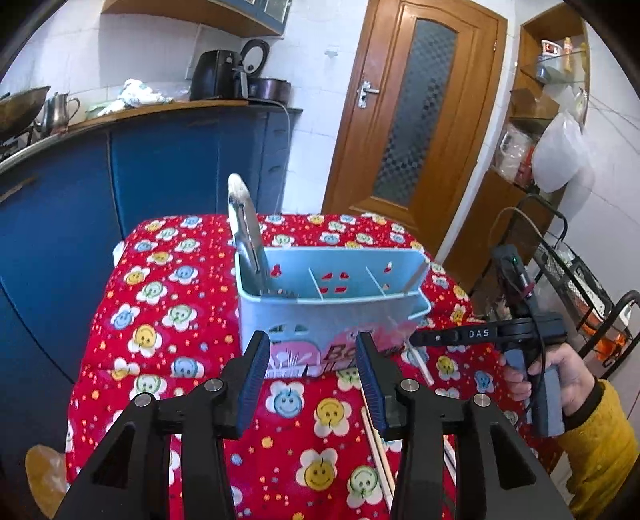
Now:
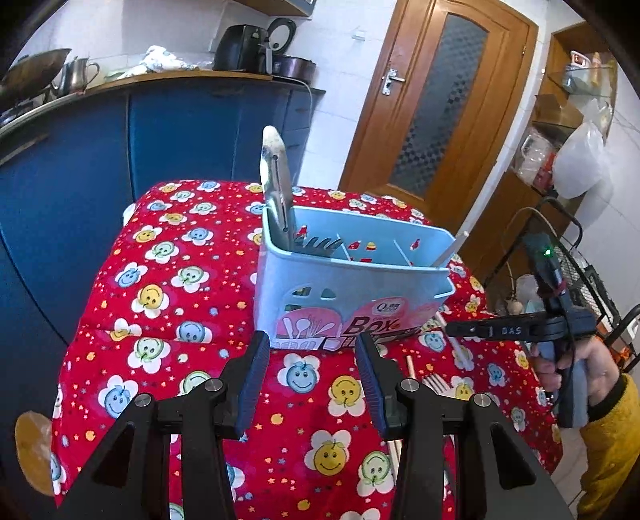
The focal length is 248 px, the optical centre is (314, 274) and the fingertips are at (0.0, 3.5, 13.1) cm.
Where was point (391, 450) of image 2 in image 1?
[378, 464]
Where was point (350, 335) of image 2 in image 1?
[330, 361]
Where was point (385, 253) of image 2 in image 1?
[358, 280]
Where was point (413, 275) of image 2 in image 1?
[383, 303]
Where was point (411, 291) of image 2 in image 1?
[382, 316]
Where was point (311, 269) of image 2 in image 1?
[283, 309]
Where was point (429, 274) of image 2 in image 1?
[399, 300]
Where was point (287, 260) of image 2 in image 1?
[258, 303]
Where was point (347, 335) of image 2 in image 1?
[327, 361]
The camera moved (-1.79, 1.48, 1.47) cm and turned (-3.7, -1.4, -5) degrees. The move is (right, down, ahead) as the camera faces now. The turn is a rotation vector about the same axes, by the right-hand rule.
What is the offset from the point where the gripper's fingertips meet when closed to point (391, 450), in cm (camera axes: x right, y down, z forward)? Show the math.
Match in image 1: (378, 464)
Lens distortion: too large to triangulate
Depth ≈ 15.5 cm
Right of the camera ≈ 6.2 cm
Down from the camera ≈ 14.2 cm
From the fingertips = (right, down, depth) − fingertips = (6.2, 14.2, 15.5) − (0.0, 3.5, 13.1) = (6.2, 10.7, 2.4) cm
Between the fingers? no
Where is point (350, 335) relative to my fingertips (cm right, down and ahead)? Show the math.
Match in image 1: (330, 361)
Lens distortion: small
Corrected for the turn = (330, 361) rotated by (3.7, 1.4, 5) degrees = (329, 345)
Parallax in x = 329 − 350 = -21 px
Pixels from centre = 329 − 314 = 15 px
Depth = (focal length × move right − pixels from centre × move ahead) / parallax = (248 × (-1.79) − 15 × 1.47) / (-21) = (-443.92 − 22.05) / (-21) = -465.97 / (-21) = 22.2 cm
Right of the camera ≈ 3.3 cm
Down from the camera ≈ 5.7 cm
From the fingertips = (right, down, depth) − fingertips = (3.3, 5.7, 22.2) − (0.0, 3.5, 13.1) = (3.3, 2.2, 9.1) cm
Between the fingers? no
